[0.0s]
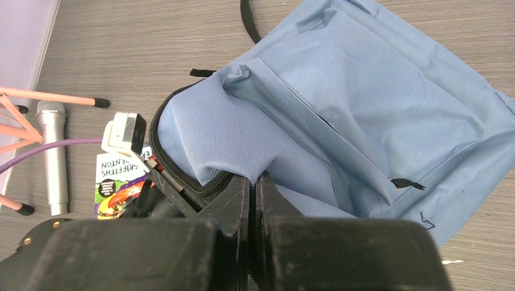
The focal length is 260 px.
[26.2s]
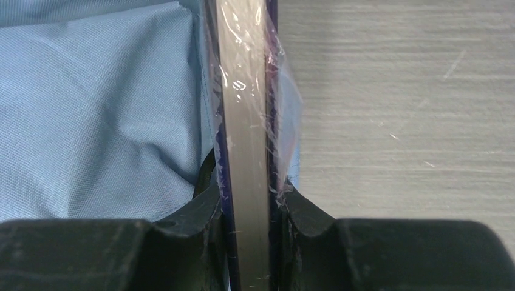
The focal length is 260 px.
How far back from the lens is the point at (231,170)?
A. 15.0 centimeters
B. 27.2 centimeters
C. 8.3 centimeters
C.
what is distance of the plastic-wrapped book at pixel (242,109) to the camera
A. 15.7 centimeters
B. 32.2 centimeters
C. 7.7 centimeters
C.
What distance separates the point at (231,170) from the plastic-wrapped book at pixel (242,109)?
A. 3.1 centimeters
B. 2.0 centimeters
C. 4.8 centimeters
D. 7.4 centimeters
B.
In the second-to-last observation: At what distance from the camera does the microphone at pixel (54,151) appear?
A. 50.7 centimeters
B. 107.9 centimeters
A.
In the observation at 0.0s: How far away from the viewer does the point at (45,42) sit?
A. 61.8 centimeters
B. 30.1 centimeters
A.
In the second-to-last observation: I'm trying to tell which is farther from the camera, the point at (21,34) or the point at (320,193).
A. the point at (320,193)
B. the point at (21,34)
B.
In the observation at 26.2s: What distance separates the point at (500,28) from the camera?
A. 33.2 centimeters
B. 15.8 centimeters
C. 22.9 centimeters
C.
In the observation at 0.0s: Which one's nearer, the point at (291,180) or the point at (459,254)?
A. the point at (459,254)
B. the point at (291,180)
B.
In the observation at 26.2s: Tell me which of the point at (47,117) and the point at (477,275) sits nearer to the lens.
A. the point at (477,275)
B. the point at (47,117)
A.
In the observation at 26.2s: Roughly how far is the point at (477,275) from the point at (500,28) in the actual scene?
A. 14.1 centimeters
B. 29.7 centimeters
B.
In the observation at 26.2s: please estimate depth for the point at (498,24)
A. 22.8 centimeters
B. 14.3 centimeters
A.
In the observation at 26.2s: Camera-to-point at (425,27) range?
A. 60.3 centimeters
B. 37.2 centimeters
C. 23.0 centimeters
C.
